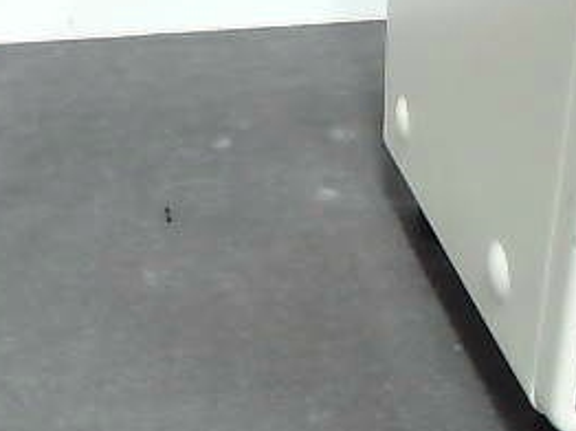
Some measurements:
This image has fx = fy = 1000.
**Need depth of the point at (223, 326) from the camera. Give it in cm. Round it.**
38

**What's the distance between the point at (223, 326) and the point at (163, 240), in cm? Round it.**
8

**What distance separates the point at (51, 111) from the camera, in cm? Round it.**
60

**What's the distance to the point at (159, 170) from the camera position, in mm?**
517

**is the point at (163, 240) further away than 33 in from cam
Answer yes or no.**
No

